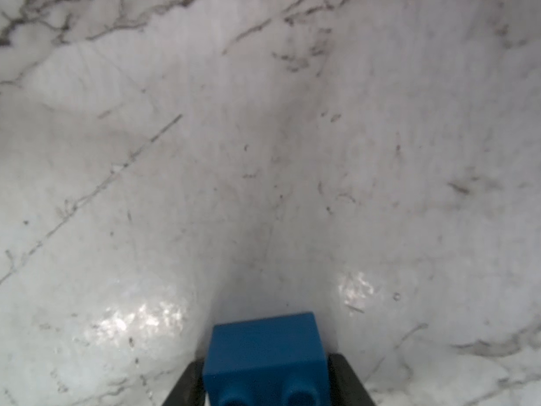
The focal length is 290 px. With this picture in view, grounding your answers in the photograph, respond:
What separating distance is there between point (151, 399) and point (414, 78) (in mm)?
118

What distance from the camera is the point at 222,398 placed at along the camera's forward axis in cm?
6.9

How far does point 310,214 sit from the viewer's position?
0.08m

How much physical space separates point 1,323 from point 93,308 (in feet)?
0.10

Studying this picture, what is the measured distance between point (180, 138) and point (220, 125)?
0.036 feet

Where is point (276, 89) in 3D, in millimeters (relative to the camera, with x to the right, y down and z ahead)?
(1, -27, 75)

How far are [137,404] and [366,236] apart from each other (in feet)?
0.29

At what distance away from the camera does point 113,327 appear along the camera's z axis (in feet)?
0.29

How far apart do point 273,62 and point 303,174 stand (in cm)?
2.7

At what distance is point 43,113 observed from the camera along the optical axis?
0.07 meters

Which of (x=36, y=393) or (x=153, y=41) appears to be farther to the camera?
(x=36, y=393)

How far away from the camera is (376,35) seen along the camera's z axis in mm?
73

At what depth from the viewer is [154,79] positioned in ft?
0.24

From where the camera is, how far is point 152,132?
0.250 ft

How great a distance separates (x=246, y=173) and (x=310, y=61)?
3.0 cm

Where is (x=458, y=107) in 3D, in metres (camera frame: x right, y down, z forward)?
(0.048, -0.023, 0.077)

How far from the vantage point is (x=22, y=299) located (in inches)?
3.37

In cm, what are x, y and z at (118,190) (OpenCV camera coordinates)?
(-4.1, -0.3, 7.9)

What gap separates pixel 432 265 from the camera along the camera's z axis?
8.6 cm
